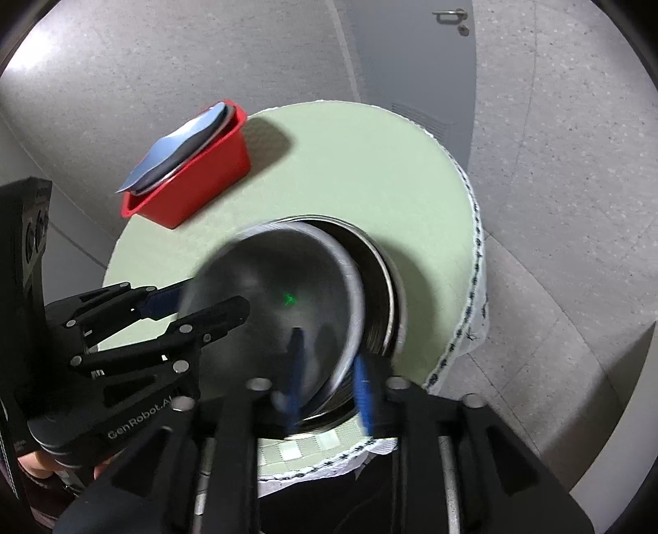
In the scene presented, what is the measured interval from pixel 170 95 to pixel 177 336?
145.8 cm

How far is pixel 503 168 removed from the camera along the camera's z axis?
2.759 ft

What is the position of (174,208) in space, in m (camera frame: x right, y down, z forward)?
(-0.206, -0.087, 0.298)

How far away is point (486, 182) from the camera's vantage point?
1.001 metres

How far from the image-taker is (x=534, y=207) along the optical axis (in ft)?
2.584

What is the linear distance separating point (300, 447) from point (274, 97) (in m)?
1.625

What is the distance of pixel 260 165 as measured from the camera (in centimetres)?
33.5

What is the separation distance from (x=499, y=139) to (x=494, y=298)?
0.730 m

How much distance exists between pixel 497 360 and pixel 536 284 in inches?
18.16

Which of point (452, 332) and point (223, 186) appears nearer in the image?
point (452, 332)

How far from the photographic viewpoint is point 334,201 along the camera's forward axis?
265 mm

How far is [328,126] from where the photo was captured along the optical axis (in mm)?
335

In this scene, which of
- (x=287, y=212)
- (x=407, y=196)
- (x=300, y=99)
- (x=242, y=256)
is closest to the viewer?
(x=242, y=256)

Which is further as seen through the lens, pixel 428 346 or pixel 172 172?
pixel 172 172

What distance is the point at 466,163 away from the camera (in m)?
1.074

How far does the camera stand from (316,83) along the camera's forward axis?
1291 mm

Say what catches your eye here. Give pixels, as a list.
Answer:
- bowl [267, 295]

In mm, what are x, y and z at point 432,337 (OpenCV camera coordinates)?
(81, 49, 176)
